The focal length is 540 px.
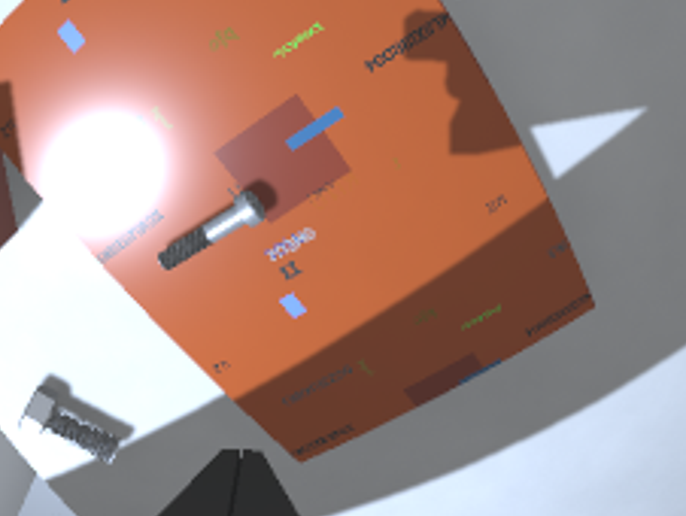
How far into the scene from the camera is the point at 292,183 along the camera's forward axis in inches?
7.55

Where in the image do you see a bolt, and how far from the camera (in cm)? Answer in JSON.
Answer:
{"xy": [213, 229], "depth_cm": 18.7}

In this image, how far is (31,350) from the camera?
23.5 cm

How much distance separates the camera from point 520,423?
273 mm

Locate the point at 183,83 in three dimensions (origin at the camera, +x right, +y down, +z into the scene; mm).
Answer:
(-54, -60, 172)

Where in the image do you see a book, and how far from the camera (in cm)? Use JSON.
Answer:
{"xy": [289, 107], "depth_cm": 17.9}

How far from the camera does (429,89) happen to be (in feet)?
0.586

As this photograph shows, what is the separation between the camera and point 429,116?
0.183 meters

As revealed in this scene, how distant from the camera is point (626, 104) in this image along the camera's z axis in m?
0.196

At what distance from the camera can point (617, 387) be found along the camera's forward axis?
26.8cm

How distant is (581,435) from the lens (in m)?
0.283

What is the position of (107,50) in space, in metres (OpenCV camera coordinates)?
(-0.080, -0.072, 0.164)
